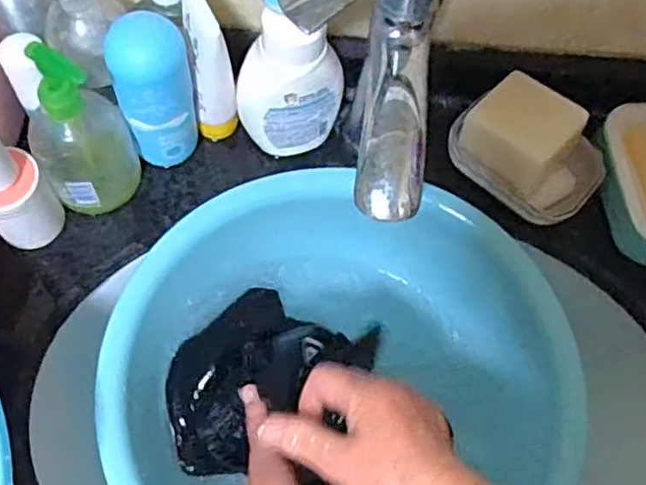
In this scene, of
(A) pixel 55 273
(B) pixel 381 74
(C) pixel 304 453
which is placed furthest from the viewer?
(A) pixel 55 273

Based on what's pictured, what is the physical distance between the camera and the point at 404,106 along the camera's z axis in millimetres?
429

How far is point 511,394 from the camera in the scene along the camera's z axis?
518mm

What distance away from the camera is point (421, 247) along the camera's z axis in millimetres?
577

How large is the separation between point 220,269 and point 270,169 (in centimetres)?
10.0

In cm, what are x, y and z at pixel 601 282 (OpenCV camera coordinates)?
(22.2, 3.2, 52.5)

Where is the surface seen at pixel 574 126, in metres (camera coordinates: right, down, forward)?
(0.188, -0.087, 0.497)

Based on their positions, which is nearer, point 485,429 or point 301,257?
point 485,429

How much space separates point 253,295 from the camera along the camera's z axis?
565 mm

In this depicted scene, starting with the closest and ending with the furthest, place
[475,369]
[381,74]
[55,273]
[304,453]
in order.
1. [304,453]
2. [381,74]
3. [55,273]
4. [475,369]

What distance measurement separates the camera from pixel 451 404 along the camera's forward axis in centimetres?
55.2

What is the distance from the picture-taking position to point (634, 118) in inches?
21.12

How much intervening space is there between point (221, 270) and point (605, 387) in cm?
32.9

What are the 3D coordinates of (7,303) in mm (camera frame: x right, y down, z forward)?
(-239, 46, 472)

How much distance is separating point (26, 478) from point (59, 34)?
0.309m

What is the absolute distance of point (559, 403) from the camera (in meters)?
0.486

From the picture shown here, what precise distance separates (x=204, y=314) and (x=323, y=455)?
227 mm

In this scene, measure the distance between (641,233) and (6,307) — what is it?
488 mm

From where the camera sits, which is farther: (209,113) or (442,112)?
(442,112)

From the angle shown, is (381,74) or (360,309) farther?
(360,309)

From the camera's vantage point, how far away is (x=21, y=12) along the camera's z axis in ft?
1.464

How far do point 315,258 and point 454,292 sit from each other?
0.128 metres

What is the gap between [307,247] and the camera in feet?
1.940
